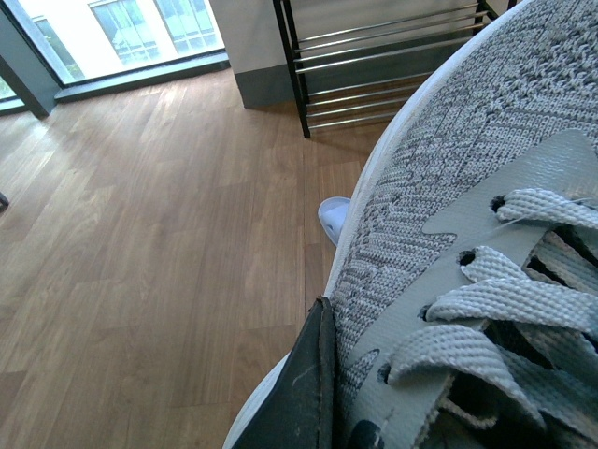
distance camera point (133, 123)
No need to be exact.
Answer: Around 1323 mm.
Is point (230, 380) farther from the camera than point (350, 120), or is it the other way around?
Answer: Point (350, 120).
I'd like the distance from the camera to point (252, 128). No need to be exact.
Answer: Around 1100 mm.
